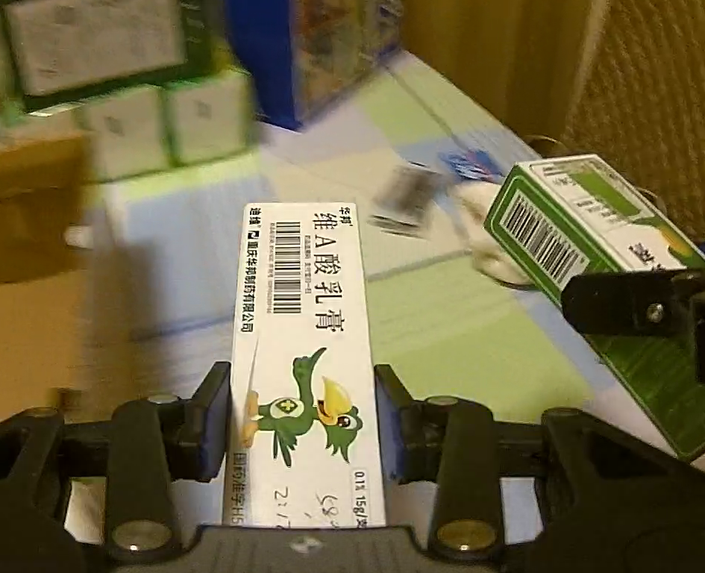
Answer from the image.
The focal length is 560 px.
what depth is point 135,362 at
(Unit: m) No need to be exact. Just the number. 0.38
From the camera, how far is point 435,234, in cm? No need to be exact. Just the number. 50
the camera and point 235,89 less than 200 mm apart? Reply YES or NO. NO.
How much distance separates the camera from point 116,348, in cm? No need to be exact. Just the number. 31
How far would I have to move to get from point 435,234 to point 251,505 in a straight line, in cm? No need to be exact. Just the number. 40
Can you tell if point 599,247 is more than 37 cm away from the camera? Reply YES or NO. NO.
